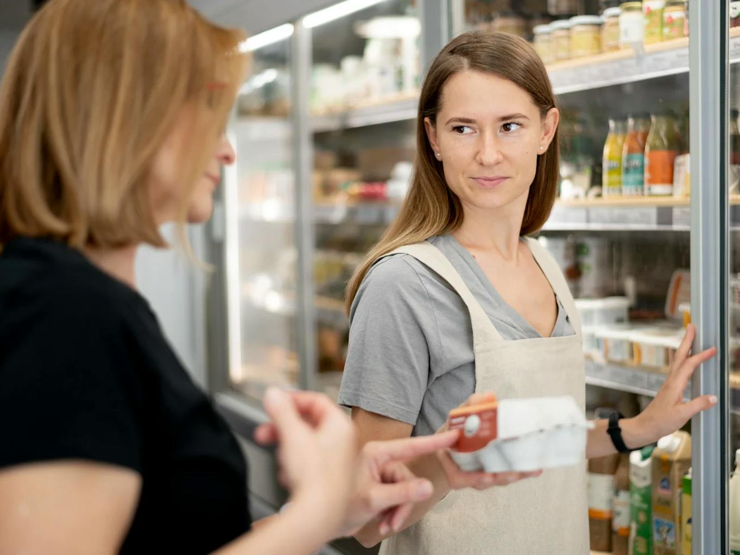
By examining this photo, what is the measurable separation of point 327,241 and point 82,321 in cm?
339

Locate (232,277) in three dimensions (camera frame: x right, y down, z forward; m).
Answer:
(-0.76, 0.00, 4.54)

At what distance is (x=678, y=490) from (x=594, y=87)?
1131 millimetres

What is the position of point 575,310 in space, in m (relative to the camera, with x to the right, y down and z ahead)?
(0.42, 0.07, 1.66)

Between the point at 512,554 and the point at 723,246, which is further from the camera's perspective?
the point at 723,246

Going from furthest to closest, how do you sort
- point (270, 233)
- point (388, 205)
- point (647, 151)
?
point (270, 233) > point (388, 205) > point (647, 151)

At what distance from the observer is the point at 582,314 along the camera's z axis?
7.88 ft

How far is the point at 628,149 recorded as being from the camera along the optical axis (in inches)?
89.3

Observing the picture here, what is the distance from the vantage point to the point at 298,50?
147 inches

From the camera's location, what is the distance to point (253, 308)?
4.68 m

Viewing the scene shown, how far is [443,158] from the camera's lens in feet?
5.07

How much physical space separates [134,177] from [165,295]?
3925 mm

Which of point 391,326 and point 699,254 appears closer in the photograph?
point 391,326

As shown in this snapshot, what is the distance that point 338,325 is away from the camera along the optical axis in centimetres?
376

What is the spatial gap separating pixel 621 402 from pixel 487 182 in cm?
116

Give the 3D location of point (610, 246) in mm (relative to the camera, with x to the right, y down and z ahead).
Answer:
(730, -93, 2477)

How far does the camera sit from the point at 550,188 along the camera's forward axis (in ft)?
5.66

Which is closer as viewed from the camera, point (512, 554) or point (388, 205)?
point (512, 554)

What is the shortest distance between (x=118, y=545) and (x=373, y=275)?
781mm

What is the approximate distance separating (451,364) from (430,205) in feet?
1.12

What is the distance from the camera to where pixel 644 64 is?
204 centimetres

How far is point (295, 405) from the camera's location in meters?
0.94

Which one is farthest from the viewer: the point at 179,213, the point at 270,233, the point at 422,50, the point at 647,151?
the point at 270,233
